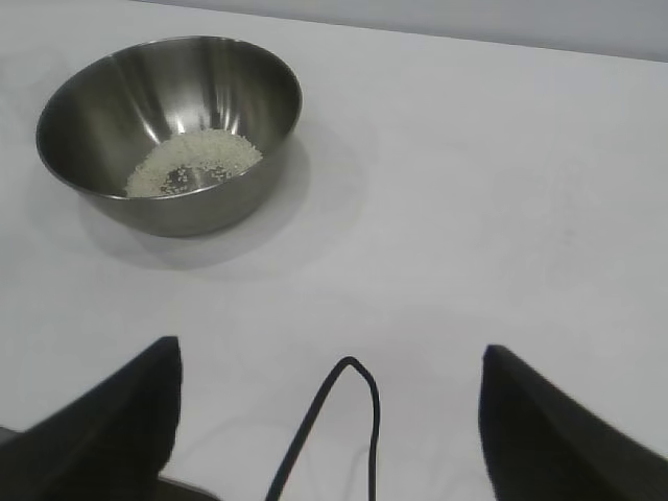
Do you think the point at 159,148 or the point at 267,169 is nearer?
the point at 267,169

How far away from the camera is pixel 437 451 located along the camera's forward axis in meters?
0.345

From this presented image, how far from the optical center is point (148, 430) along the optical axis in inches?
3.99

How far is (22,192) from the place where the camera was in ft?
1.645

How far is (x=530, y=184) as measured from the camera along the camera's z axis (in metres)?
0.507

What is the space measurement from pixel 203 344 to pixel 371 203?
19.7cm

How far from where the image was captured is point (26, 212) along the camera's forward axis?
0.485 meters

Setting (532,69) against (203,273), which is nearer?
(203,273)

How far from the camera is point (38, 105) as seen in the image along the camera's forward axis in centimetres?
59.4

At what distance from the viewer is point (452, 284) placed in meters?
0.432

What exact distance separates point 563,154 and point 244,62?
1.059 feet

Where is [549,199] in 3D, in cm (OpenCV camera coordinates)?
(19.4, -3.6, 49.3)

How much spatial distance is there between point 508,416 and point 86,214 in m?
0.461

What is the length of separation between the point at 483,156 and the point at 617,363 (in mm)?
234

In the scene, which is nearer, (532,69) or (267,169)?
(267,169)

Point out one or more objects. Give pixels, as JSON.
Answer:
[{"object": "thin black cable", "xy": [375, 411]}]

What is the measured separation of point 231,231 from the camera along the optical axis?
47.0 cm

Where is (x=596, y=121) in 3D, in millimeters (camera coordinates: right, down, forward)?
(273, -124, 569)
